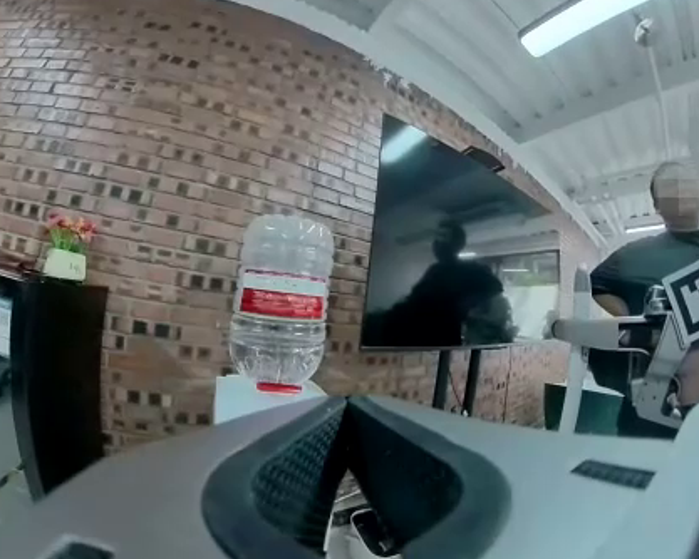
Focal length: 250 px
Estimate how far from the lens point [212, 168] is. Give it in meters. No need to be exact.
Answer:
0.83 m.
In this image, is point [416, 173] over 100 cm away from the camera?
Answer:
No.
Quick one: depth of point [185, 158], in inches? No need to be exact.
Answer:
31 in.
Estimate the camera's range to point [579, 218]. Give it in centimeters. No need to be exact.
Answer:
287 cm.
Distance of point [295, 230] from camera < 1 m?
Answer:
Yes.
